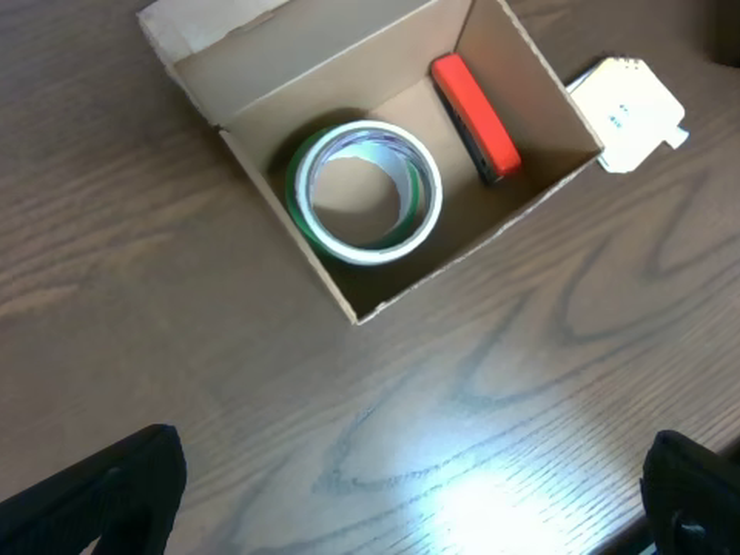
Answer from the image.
**What is the true 3D distance from the spot at pixel (x=227, y=181) to the spot at pixel (x=403, y=26)? [m]**
0.171 m

**How far does the camera sit from the spot at pixel (x=424, y=76)? [m]**
0.400 m

**ok so the spot at pixel (x=403, y=26) and the spot at pixel (x=605, y=427), which one is further away from the camera in this shot**
the spot at pixel (x=605, y=427)

**How far back from the lens is the spot at pixel (x=227, y=181)? [m]**
0.386 m

**What distance is there between the spot at pixel (x=91, y=188) and the spot at pixel (x=424, y=76)? [m]**
0.266 m

**How far back from the lens is the spot at pixel (x=554, y=406)? [m]**
0.382 m

**What's the distance to the spot at pixel (x=691, y=142) from the camera position? [m]**
0.411 m

